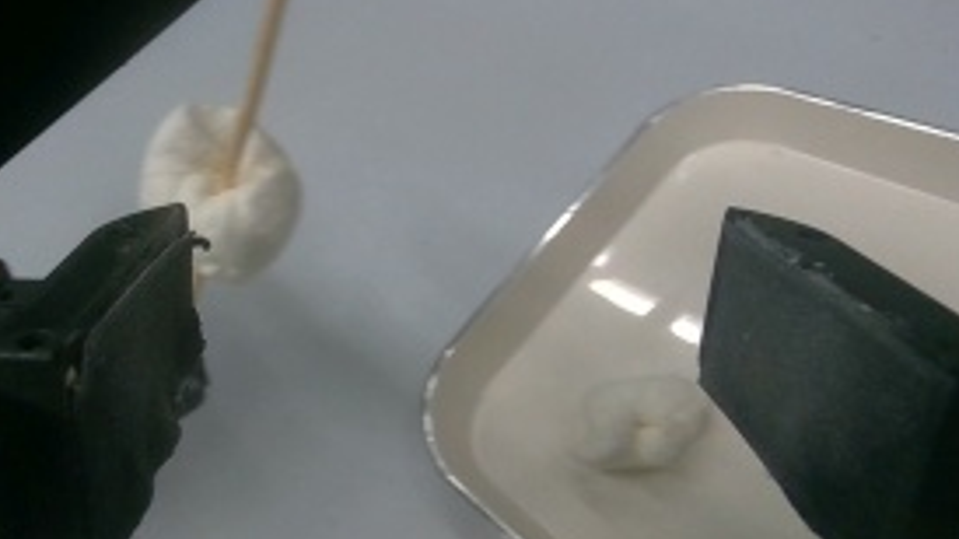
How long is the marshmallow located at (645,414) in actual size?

31 mm

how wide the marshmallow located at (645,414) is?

22 mm

